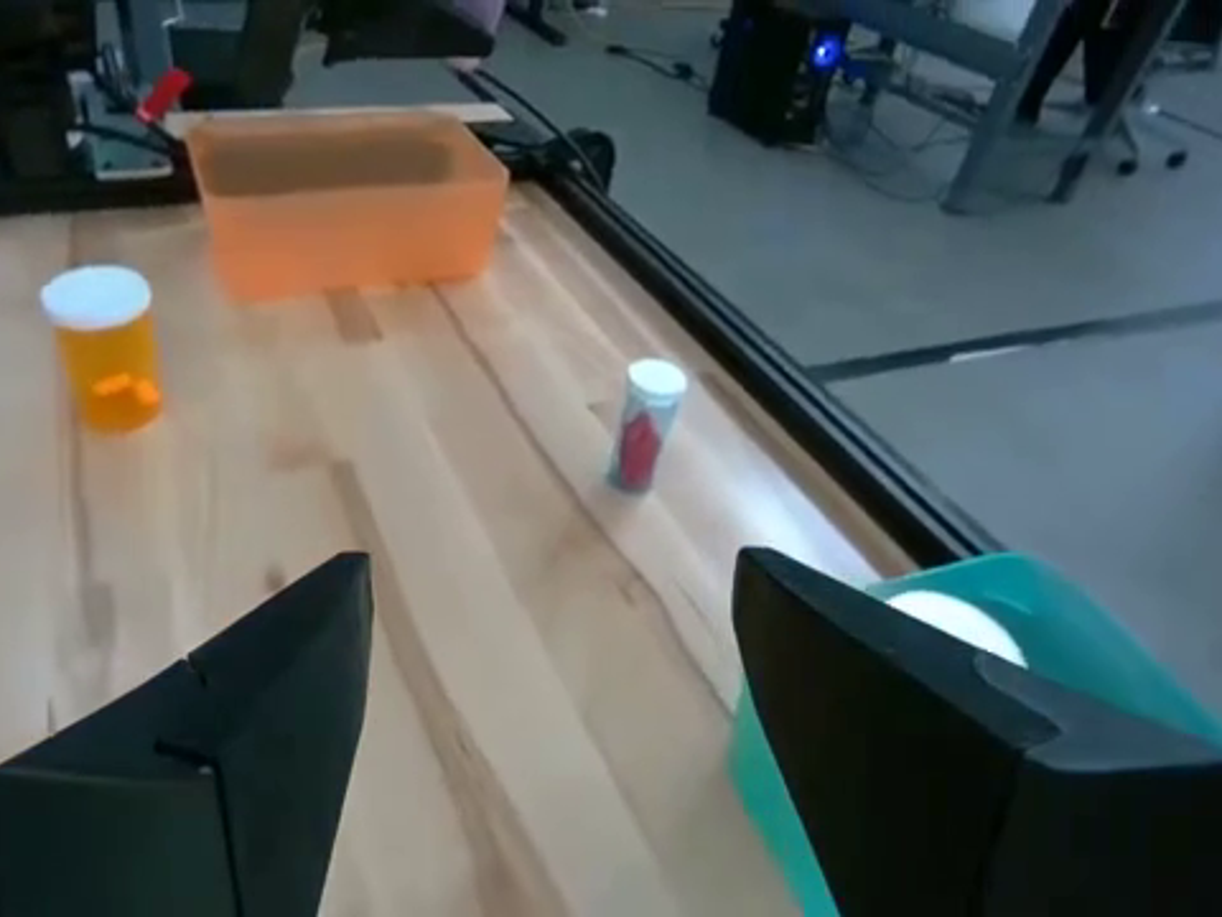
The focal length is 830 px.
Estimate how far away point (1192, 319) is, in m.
2.461
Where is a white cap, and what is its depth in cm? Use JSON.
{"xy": [95, 296], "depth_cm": 36.4}
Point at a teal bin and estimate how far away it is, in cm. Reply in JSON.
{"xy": [1078, 648], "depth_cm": 27.6}
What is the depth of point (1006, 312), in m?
2.398
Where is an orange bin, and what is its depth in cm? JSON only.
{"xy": [355, 199], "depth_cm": 48.1}
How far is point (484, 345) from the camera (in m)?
0.479
